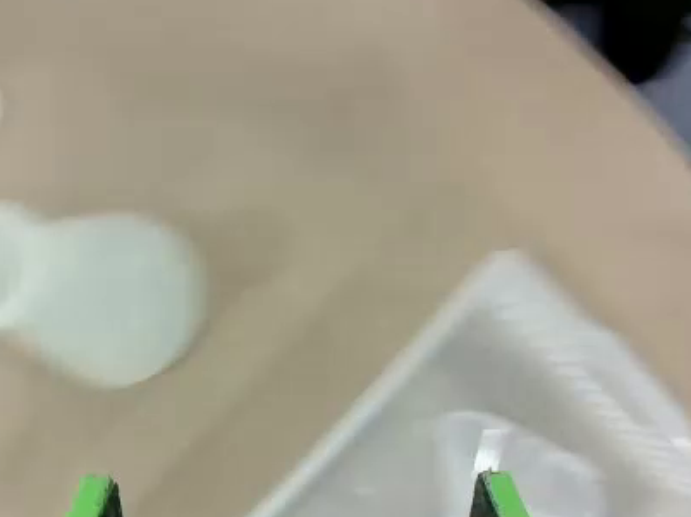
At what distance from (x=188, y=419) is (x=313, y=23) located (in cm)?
27.1

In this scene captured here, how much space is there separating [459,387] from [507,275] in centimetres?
8.7

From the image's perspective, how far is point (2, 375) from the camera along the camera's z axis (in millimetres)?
363

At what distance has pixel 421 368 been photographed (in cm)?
36.7

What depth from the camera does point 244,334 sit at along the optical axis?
36.9 cm

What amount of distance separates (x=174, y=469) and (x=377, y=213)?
20.1cm

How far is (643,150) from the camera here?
387 mm

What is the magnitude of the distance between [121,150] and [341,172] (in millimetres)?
145

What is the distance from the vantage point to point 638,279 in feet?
1.232

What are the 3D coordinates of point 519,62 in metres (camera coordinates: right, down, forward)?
(0.118, -0.132, 0.395)

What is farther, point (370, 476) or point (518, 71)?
point (518, 71)

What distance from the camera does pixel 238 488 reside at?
354 mm

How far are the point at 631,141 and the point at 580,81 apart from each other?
0.173ft

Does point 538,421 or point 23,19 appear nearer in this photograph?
point 538,421

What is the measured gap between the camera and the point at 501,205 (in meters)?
0.381

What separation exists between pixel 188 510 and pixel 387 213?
0.221 metres

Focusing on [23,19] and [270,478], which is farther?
[23,19]

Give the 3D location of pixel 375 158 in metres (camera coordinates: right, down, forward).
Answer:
(0.019, -0.062, 0.385)

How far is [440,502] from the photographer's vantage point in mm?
355

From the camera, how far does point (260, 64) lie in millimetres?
395

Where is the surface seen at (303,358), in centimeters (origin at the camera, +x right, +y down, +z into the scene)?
(-2.5, 5.9, 36.7)
